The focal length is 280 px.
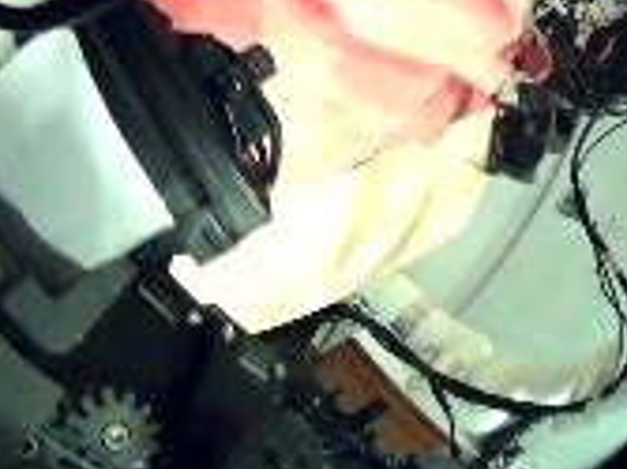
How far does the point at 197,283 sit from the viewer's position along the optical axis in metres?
0.283

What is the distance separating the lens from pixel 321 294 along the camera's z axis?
479 millimetres

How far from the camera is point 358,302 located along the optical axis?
695 mm

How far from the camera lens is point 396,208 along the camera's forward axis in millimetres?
423

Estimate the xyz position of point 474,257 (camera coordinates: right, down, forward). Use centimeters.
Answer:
(73.8, 17.3, 135.4)

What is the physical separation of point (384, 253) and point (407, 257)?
0.435ft

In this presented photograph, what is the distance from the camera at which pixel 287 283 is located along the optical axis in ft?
1.254

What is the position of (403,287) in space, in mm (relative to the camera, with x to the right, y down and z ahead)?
(183, 119, 637)

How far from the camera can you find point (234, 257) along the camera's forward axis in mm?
281

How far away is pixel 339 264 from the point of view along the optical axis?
1.422ft

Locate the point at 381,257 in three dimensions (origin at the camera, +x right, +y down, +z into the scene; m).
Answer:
(0.113, 0.043, 0.523)

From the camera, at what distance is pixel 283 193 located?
252 mm

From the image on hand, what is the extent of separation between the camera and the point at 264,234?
11.03 inches
